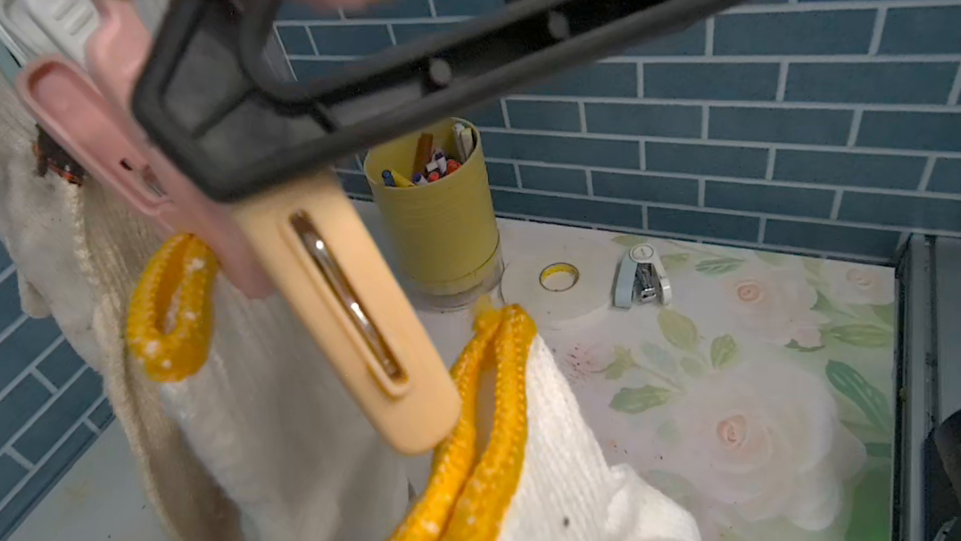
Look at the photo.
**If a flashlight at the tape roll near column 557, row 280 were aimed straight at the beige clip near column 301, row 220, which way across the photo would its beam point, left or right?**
left

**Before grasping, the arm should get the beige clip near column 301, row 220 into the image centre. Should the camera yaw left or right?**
left

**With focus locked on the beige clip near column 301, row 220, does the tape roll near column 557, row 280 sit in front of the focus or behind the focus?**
behind the focus

